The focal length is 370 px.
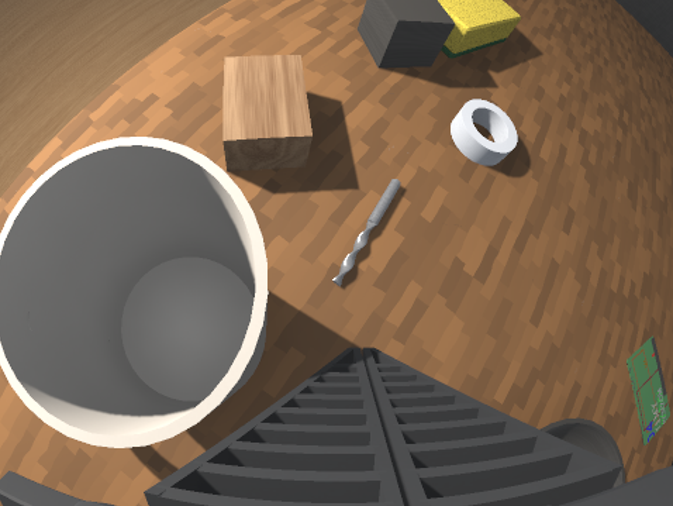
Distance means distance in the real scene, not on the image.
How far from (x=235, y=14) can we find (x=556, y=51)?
0.360 metres

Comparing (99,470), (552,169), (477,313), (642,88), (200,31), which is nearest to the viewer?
(99,470)

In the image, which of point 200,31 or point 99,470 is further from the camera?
point 200,31

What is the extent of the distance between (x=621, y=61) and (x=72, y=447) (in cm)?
74.8

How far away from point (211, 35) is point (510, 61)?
0.916ft

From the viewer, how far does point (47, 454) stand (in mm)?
141

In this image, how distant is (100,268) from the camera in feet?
0.448

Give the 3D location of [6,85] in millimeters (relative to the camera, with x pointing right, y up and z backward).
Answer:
(-1148, 581, -825)

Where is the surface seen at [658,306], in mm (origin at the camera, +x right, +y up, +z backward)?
(306, -51, -256)

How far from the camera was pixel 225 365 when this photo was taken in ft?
0.577

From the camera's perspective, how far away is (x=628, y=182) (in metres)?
0.295

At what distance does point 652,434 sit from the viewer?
0.700 feet

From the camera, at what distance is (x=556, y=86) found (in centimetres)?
31.4

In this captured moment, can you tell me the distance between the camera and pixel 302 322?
19.4 centimetres

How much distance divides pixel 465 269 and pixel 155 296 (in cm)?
18.2

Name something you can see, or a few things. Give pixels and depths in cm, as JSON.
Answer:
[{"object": "mug", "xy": [128, 292], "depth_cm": 17.4}, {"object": "card", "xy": [648, 389], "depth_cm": 22.5}, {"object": "sponge", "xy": [473, 17], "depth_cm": 25.9}, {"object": "block", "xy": [265, 113], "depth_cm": 19.2}]

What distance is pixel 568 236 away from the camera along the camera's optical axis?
25.1 cm

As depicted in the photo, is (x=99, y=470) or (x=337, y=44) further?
(x=337, y=44)
